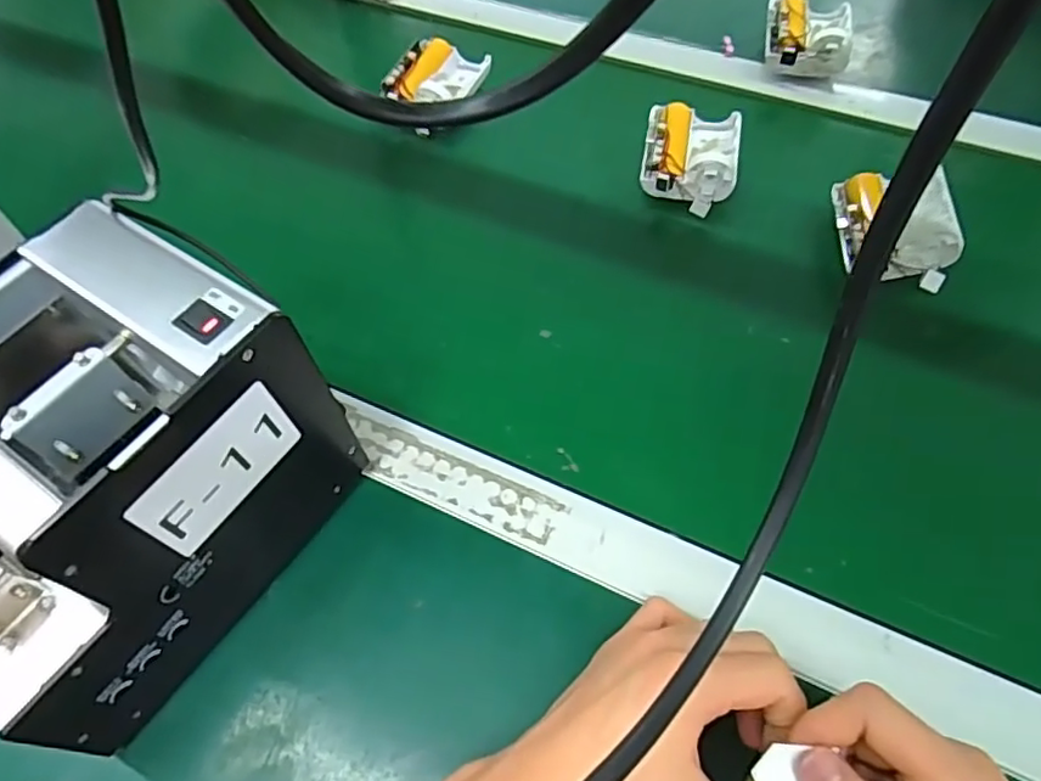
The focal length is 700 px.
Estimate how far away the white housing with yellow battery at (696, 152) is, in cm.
53.2
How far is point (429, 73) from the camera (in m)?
0.570
